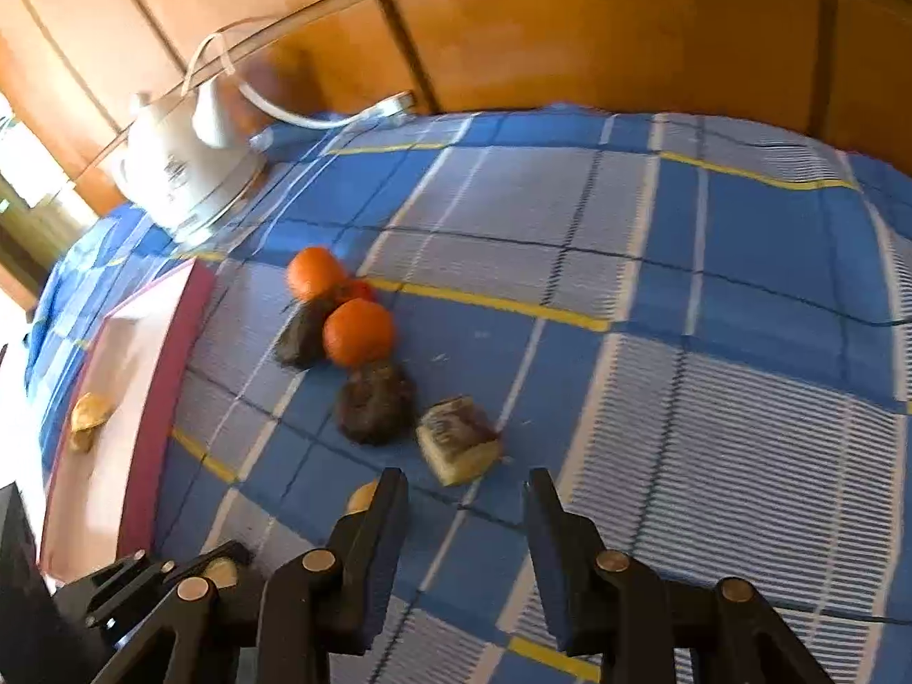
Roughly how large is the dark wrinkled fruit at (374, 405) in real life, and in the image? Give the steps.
Real size ≈ 4.1 cm
Opposite edges: (373, 363), (376, 445)
Size in pixels = √((376 − 373)² + (445 − 363)²) = 82 px
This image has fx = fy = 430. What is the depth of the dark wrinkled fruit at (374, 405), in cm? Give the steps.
Distance = focal length × real size ÷ size in pixels = 430 × 4.1 ÷ 82 = 21.5 cm
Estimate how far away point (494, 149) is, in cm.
31.0
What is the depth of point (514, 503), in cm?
17.7
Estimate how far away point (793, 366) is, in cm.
16.2
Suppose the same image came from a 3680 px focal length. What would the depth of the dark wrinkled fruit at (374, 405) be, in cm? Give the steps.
Distance = focal length × real size ÷ size in pixels = 3680 × 4.1 ÷ 82 = 184.0 cm
